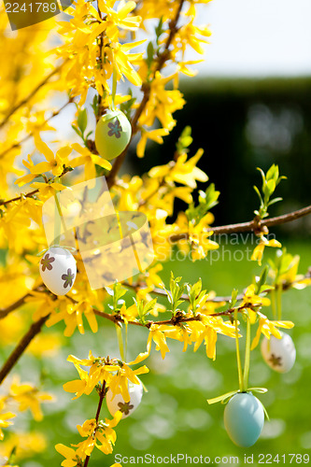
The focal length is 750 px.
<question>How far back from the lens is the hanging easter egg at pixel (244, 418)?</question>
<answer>23.7in</answer>
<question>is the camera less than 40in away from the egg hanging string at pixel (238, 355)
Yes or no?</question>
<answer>yes</answer>
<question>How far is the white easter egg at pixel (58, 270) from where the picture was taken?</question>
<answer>23.0in</answer>
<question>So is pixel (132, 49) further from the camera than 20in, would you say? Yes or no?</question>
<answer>yes</answer>
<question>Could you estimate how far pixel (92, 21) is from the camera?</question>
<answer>22.9in</answer>
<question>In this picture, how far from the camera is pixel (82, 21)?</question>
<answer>23.1in</answer>
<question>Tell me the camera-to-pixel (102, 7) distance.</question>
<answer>22.5in</answer>
